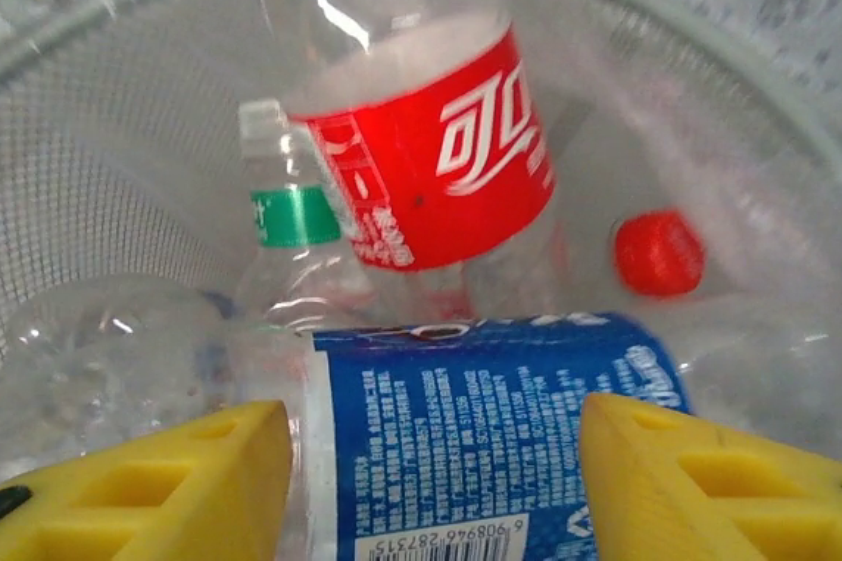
### If the image were flipped so that left becomes right, which side of the loose red cap at x=660, y=253 would the blue-labelled bottle at x=473, y=430 be on, left or right?
right

### An arm moving in from the image's right side grabs the first object it reaches horizontally. Which is it, the loose red cap at x=660, y=253 or the blue-labelled bottle at x=473, y=430?
the loose red cap

### If the loose red cap at x=660, y=253 were perfectly sharp in this shot, would any blur on the blue-labelled bottle at x=473, y=430 come from it being in front of the focus or behind the focus?
in front of the focus

